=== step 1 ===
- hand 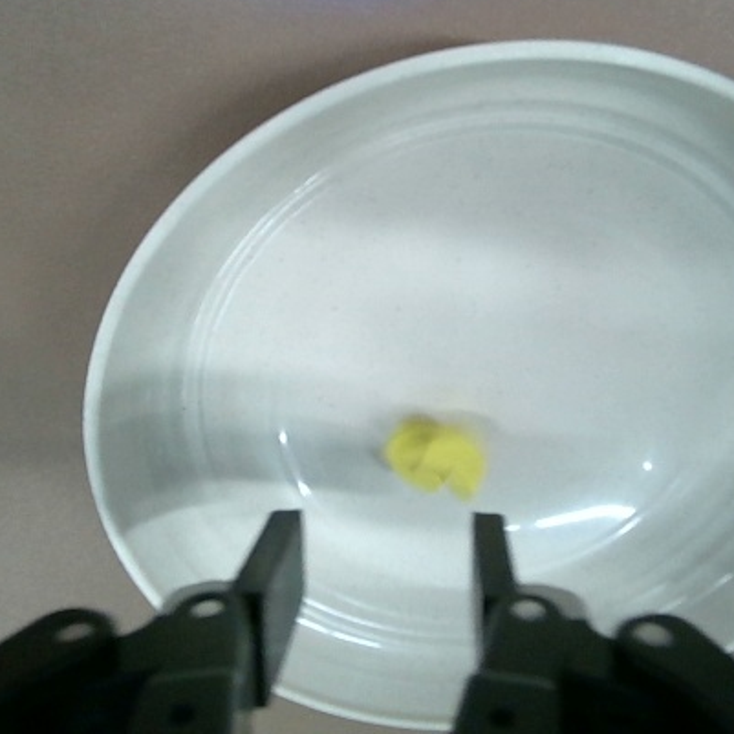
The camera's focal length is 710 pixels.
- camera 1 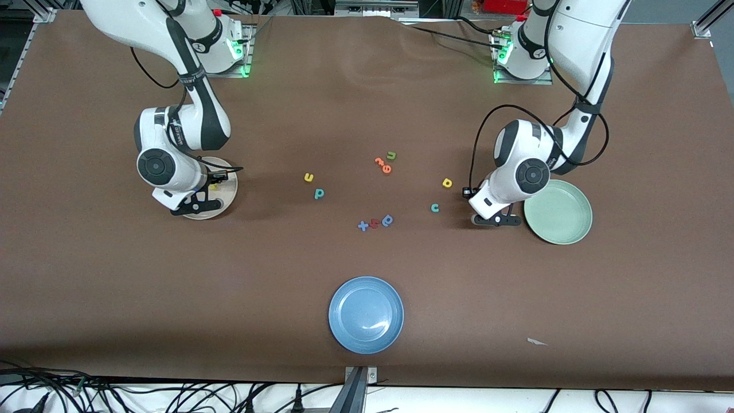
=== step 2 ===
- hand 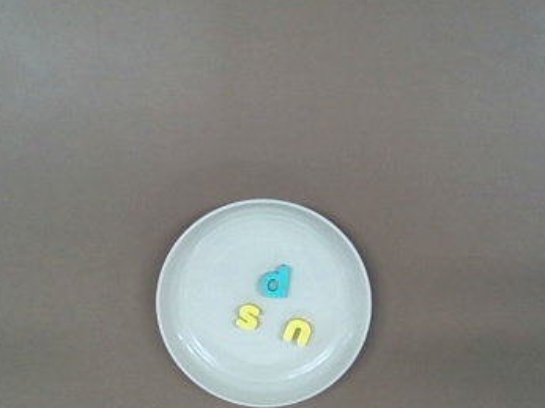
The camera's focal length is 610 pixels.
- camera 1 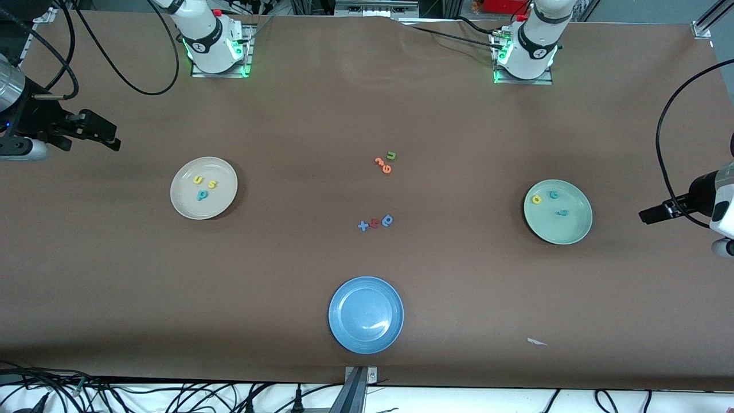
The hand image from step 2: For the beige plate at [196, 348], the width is 200 mm.
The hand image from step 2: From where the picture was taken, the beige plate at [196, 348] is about 585 mm away.
